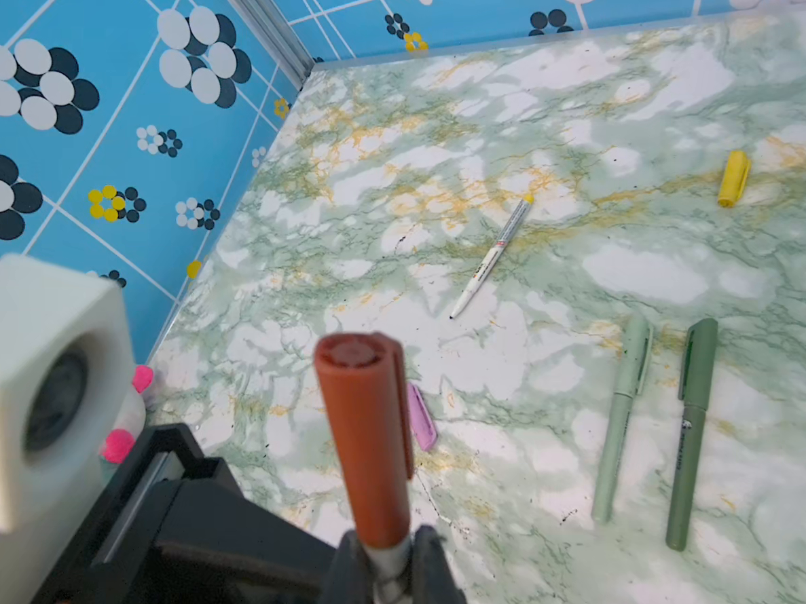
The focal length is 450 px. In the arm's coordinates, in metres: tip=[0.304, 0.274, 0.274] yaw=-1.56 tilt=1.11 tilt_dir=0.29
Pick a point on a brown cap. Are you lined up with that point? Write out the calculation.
Brown cap: at (359, 433)
Where the gripper would land if lowered straight down: (575, 586)
Gap right in the image ~ 0.014 m (measured in the arm's xy plane; from this camera angle, the point appears left of the landing spot)
Gap up in the image ~ 0.013 m
Image right, in the arm's axes = (cos(yaw), sin(yaw)) = (cos(-1.56), sin(-1.56)) = (0.011, -1.000)
Image up, in the arm's axes = (-sin(yaw), cos(yaw)) = (1.000, 0.011)
Move = gap right * image right + gap up * image up = 0.014 * (0.011, -1.000) + 0.013 * (1.000, 0.011) = (0.013, -0.014) m
New position = tip + move = (0.304, 0.274) + (0.013, -0.014) = (0.317, 0.260) m
Distance to move = sqrt(0.013**2 + (-0.014)**2) = 0.019 m
Lined up (within 0.02 m)? 0.019 < 0.02, so yes
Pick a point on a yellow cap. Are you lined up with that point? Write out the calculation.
Yellow cap: at (734, 178)
Where the gripper would land if lowered straight down: (575, 586)
Gap right in the image ~ 0.168 m
Gap up in the image ~ 0.237 m
Image right, in the arm's axes = (cos(yaw), sin(yaw)) = (cos(-1.56), sin(-1.56)) = (0.011, -1.000)
Image up, in the arm's axes = (-sin(yaw), cos(yaw)) = (1.000, 0.011)
Move = gap right * image right + gap up * image up = 0.168 * (0.011, -1.000) + 0.237 * (1.000, 0.011) = (0.239, -0.165) m
New position = tip + move = (0.304, 0.274) + (0.239, -0.165) = (0.543, 0.109) m
Distance to move = sqrt(0.239**2 + (-0.165)**2) = 0.290 m
Lined up (within 0.02 m)? 0.290 >= 0.02, so no
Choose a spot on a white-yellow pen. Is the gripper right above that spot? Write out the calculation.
White-yellow pen: at (489, 257)
Where the gripper would land if lowered straight down: (575, 586)
Gap right in the image ~ -0.016 m
Gap up in the image ~ 0.239 m
Image right, in the arm's axes = (cos(yaw), sin(yaw)) = (cos(-1.56), sin(-1.56)) = (0.011, -1.000)
Image up, in the arm's axes = (-sin(yaw), cos(yaw)) = (1.000, 0.011)
Move = gap right * image right + gap up * image up = -0.016 * (0.011, -1.000) + 0.239 * (1.000, 0.011) = (0.239, 0.019) m
New position = tip + move = (0.304, 0.274) + (0.239, 0.019) = (0.543, 0.293) m
Distance to move = sqrt(0.239**2 + 0.019**2) = 0.240 m
Lined up (within 0.02 m)? 0.240 >= 0.02, so no
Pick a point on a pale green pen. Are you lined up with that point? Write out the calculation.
Pale green pen: at (620, 419)
Where the gripper would land if lowered straight down: (575, 586)
Gap right in the image ~ 0.051 m
Gap up in the image ~ 0.089 m
Image right, in the arm's axes = (cos(yaw), sin(yaw)) = (cos(-1.56), sin(-1.56)) = (0.011, -1.000)
Image up, in the arm's axes = (-sin(yaw), cos(yaw)) = (1.000, 0.011)
Move = gap right * image right + gap up * image up = 0.051 * (0.011, -1.000) + 0.089 * (1.000, 0.011) = (0.090, -0.050) m
New position = tip + move = (0.304, 0.274) + (0.090, -0.050) = (0.394, 0.224) m
Distance to move = sqrt(0.090**2 + (-0.050)**2) = 0.103 m
Lined up (within 0.02 m)? 0.103 >= 0.02, so no
